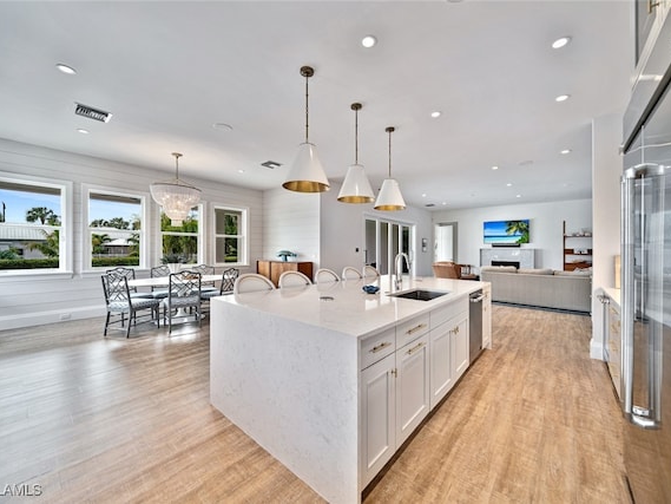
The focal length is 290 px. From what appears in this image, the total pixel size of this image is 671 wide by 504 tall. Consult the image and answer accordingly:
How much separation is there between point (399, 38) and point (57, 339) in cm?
548

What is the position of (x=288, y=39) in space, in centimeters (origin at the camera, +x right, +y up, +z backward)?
(-36, 163, -223)

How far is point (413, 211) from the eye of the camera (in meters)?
10.7

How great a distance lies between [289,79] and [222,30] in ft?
2.35

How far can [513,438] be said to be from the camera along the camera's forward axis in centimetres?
198

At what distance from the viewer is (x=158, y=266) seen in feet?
19.3

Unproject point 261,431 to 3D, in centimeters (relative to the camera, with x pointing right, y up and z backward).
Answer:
(-49, -118, -191)

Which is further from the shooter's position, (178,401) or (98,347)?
(98,347)

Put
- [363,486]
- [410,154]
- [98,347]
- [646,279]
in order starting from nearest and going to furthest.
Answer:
[646,279] < [363,486] < [98,347] < [410,154]

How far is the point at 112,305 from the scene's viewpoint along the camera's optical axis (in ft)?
14.1

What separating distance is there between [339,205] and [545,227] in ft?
25.1

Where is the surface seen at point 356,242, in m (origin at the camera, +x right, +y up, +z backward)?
(0.56, 0.25, -7.61)

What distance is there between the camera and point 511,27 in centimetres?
208

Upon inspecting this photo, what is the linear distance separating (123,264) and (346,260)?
4.67 metres

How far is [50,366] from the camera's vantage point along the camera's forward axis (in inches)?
124

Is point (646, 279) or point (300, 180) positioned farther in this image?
point (300, 180)

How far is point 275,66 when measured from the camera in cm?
255

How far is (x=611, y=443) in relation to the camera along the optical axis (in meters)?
1.93

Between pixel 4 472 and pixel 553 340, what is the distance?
5.52m

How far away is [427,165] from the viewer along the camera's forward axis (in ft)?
18.5

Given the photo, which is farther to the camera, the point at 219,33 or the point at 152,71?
the point at 152,71

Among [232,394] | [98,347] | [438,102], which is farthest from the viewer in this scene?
[98,347]

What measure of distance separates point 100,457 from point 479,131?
5.00 m
